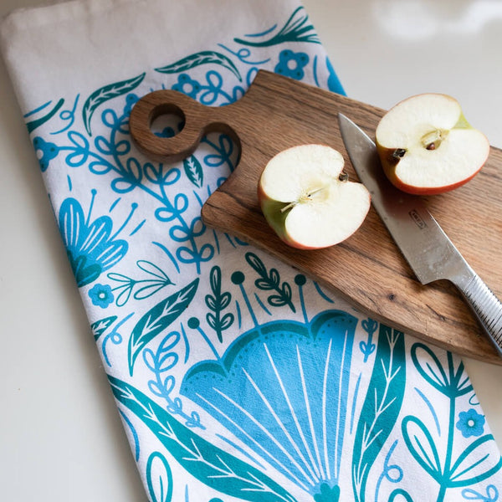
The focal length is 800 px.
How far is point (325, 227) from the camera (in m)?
0.496
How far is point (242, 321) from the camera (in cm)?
52.0
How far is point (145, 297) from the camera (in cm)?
52.5
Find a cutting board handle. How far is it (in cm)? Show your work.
Pixel: (189, 130)
Edges: (129, 127), (238, 120)
Apparent span = √((238 - 129)² + (127 - 120)²) = 109 px
Real span ≈ 7.5 cm
Depth = focal length · real span / apparent span = 800 · 7.5 / 109 = 55.0 cm
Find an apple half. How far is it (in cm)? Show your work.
Pixel: (429, 145)
Edges: (376, 129), (485, 161)
Apparent span = √((485 - 376)² + (161 - 129)²) = 114 px
Real span ≈ 7.2 cm
Depth = focal length · real span / apparent span = 800 · 7.2 / 114 = 50.5 cm
